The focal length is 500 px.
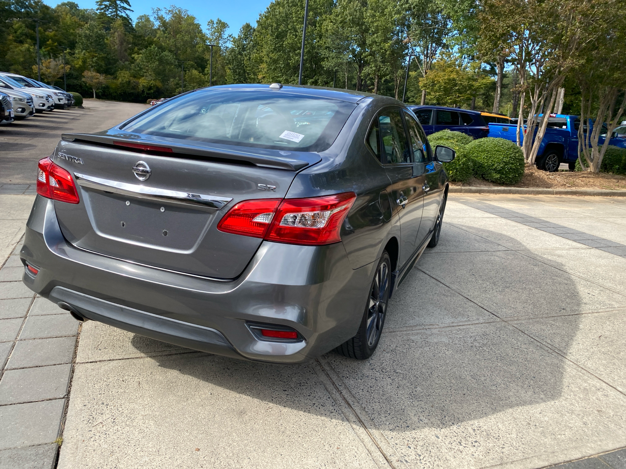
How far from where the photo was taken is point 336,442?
96.3 inches

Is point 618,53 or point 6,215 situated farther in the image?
point 618,53

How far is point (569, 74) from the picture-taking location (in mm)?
13109

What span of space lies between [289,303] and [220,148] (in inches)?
33.1

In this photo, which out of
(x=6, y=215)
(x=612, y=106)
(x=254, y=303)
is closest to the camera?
(x=254, y=303)

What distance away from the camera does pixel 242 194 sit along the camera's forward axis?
2.21 m

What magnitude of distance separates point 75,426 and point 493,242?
5.76 metres

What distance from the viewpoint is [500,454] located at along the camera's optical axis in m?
2.48

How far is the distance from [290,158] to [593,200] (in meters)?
12.4

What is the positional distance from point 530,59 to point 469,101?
33.1 metres

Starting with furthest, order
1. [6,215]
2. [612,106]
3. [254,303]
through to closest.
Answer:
[612,106]
[6,215]
[254,303]

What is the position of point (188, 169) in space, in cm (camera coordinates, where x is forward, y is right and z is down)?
(227, -56, -29)

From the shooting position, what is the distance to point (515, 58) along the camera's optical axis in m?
13.0

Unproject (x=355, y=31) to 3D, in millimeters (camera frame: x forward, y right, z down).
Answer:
(54781, 4697, -22286)

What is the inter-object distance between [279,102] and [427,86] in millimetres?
38771

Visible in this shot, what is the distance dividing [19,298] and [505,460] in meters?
3.39

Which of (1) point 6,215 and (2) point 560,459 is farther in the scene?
(1) point 6,215

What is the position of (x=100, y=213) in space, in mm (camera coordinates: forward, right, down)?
(2479, -1055, -104)

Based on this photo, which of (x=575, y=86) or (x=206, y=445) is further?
(x=575, y=86)

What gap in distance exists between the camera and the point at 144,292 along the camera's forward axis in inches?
92.7

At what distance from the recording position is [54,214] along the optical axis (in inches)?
103

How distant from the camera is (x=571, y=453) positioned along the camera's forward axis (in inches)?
100

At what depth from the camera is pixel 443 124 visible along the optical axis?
14734 mm
